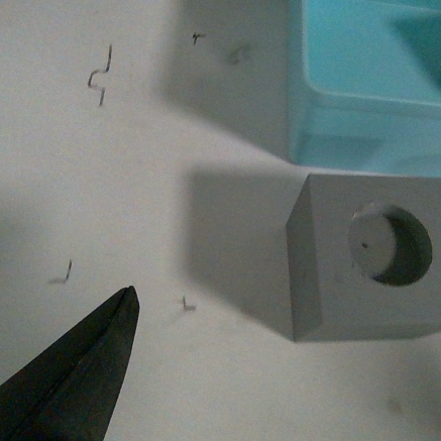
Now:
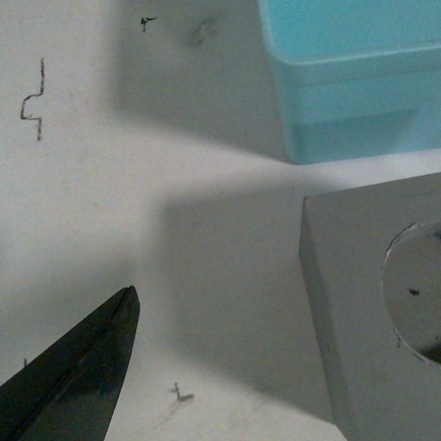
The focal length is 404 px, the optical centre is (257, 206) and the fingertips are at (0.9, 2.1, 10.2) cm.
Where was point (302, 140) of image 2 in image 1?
[305, 145]
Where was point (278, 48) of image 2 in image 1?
[310, 80]
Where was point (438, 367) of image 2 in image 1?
[373, 280]
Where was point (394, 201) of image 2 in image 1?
[362, 187]
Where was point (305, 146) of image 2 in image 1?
[306, 150]
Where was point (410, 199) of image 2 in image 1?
[372, 187]
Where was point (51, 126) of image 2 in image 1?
[112, 97]
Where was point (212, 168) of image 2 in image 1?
[232, 153]
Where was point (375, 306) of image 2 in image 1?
[342, 243]
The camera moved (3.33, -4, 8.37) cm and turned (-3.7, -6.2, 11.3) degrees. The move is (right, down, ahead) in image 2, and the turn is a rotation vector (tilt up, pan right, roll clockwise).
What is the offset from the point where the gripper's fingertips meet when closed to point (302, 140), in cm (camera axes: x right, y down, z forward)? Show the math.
Match in image 1: (305, 145)
Lens distortion: small
Without the rotation = (305, 145) rotated by (3.7, 6.2, -11.3) degrees = (335, 104)
Shift in y = 104 - 140 = -36 px
Pixels from centre = 104 - 206 = -102 px
Depth = (focal length × move down - pixels from centre × move ahead) / shift = (404 × (-4) - (-102) × 8.37) / (-36) = (-1616 - (-853.74)) / (-36) = -762.26 / (-36) = 21.2 cm
Right of the camera = (x - centre x) × depth / focal length = (302 - 257) × 21.2 / 404 = 2.4 cm
Down from the camera = (y - centre y) × depth / focal length = (140 - 206) × 21.2 / 404 = -3.5 cm
Offset = (right, down, depth) - fingertips = (2.4, -3.5, 21.2) - (0.9, 2.1, 10.2) = (1.5, -5.6, 11.0) cm
Between the fingers? no
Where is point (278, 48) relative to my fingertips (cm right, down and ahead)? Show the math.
Match in image 1: (310, 80)
Lens distortion: small
Without the rotation = (310, 80) rotated by (3.7, 6.2, -11.3) degrees = (327, 36)
Shift in x = 327 - 278 = 49 px
Pixels from centre = 327 - 257 = 70 px
Depth = (focal length × move right - pixels from centre × move ahead) / shift = (404 × 3.33 - 70 × 8.37) / 49 = (1345.32 - 585.9) / 49 = 759.42 / 49 = 15.5 cm
Right of the camera = (x - centre x) × depth / focal length = (278 - 257) × 15.5 / 404 = 0.8 cm
Down from the camera = (y - centre y) × depth / focal length = (48 - 206) × 15.5 / 404 = -6.1 cm
Offset = (right, down, depth) - fingertips = (0.8, -6.1, 15.5) - (0.9, 2.1, 10.2) = (-0.1, -8.2, 5.3) cm
Between the fingers? no
